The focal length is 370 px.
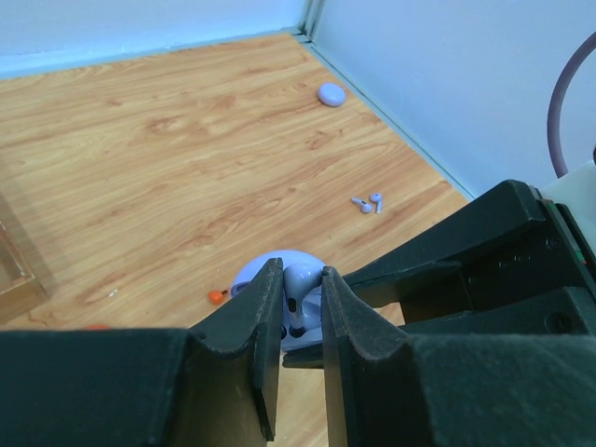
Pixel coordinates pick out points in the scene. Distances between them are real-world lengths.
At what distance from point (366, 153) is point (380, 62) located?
25.1 centimetres

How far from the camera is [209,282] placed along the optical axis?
0.404 meters

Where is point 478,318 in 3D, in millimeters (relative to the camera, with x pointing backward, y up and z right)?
(-143, -36, 69)

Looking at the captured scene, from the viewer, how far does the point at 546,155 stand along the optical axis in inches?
22.96

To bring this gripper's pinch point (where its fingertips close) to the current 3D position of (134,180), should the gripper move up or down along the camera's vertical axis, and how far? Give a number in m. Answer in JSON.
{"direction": "up", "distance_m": 0.076}

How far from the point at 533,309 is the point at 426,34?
645 millimetres

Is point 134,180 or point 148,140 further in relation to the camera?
point 148,140

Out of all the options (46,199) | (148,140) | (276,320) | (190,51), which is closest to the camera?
(276,320)

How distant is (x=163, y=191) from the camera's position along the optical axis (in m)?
0.452

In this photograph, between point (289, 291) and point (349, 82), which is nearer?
point (289, 291)

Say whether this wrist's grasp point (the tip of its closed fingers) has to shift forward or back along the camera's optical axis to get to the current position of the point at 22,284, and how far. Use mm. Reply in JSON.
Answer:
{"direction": "forward", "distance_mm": 156}

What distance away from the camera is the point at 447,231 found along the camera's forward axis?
0.161m

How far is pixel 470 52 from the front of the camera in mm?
601

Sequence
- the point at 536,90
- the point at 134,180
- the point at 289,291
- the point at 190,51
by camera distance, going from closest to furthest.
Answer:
the point at 289,291
the point at 134,180
the point at 536,90
the point at 190,51

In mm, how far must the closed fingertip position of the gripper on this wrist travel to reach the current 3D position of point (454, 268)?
73

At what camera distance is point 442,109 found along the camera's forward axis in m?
0.680

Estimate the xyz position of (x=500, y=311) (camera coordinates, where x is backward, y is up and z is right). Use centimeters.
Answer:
(-13.8, -3.3, 7.6)

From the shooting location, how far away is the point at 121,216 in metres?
0.417

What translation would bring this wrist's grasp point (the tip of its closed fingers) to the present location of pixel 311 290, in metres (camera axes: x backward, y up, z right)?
(-0.001, -0.008, 0.004)

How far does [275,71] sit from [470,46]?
13.24 inches

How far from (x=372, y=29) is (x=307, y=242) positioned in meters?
0.497

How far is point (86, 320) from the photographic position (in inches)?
13.63

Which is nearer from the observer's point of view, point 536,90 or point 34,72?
point 34,72

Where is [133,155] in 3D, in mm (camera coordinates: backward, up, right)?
(-470, 93, -221)

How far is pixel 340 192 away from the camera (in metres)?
0.538

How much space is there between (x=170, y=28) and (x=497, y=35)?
21.07 inches

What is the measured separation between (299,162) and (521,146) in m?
0.380
